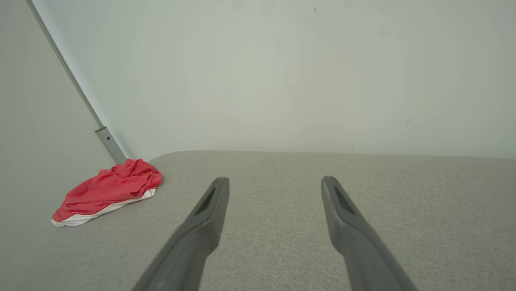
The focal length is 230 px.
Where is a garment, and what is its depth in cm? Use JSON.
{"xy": [108, 192], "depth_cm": 43.5}
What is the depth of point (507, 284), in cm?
18.3
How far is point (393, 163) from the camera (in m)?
0.367
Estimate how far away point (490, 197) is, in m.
0.264
